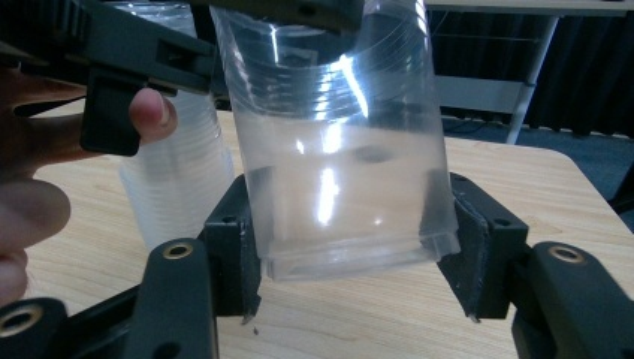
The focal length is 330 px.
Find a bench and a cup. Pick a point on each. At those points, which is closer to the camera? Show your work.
Bench: pixel (561, 195), depth: about 34.5 cm
Cup: pixel (337, 150), depth: about 7.8 cm
Comparison: 7.8 < 34.5
Closer: cup
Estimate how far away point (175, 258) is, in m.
0.068
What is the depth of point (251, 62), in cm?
7.6
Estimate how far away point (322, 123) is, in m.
0.078
